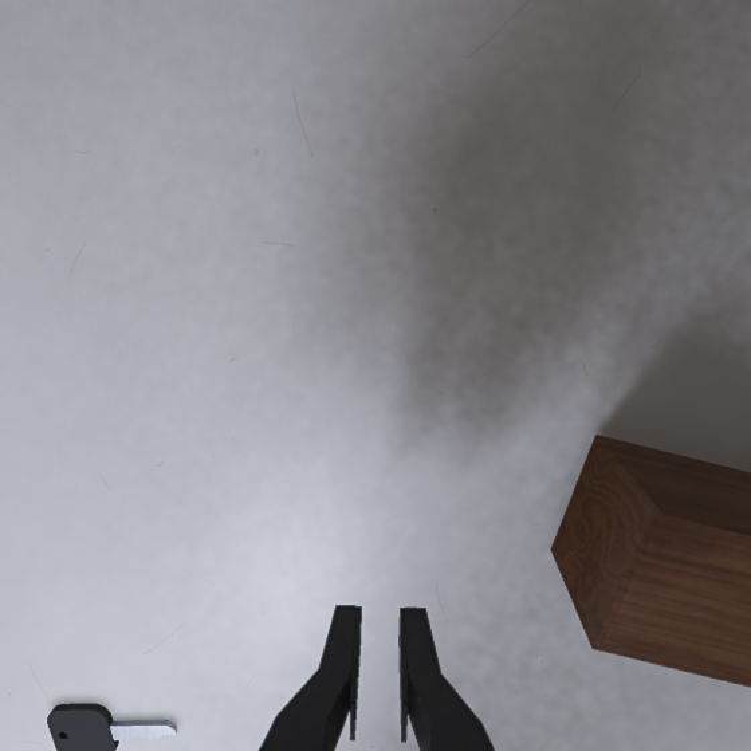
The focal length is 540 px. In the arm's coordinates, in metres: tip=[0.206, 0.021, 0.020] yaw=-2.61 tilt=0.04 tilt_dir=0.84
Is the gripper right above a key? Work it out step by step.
Key: at (98, 728)
Going straight down, the gripper lands at: (387, 527)
Error right in the image ≈ -0.113 m
Error up in the image ≈ -0.097 m
Image right, in the arm's axes = (cos(yaw), sin(yaw)) = (cos(-2.61), sin(-2.61)) = (-0.862, -0.507)
Image up, in the arm's axes = (-sin(yaw), cos(yaw)) = (0.507, -0.862)
Move = error right × image right + error up × image up = -0.113 × (-0.862, -0.507) + (-0.097) × (0.507, -0.862) = (0.048, 0.141) m
New position = tip + move = (0.206, 0.021) + (0.048, 0.141) = (0.254, 0.162) m
Length of the move = √(0.048² + 0.141²) = 0.149 m
Lined up (within 0.02 m)? 0.149 ≥ 0.02, so no
